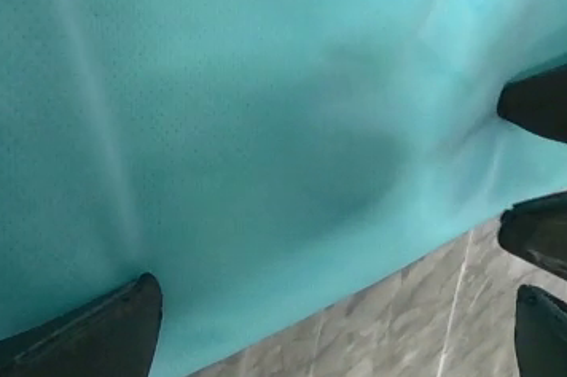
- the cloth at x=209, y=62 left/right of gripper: Left
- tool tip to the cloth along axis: 3.7 cm
